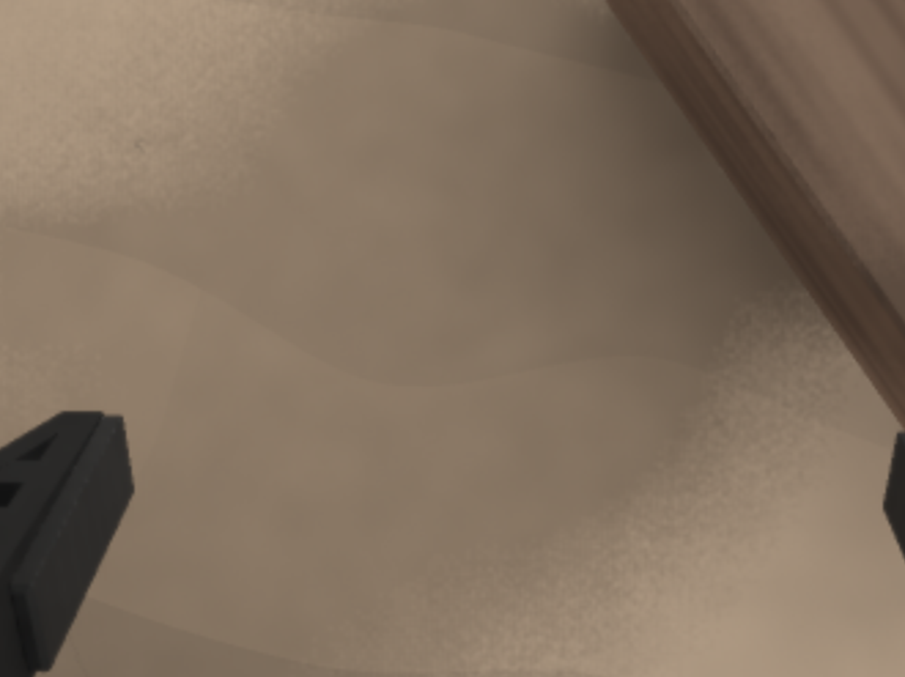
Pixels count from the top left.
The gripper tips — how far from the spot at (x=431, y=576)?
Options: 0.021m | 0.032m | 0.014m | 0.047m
0.047m

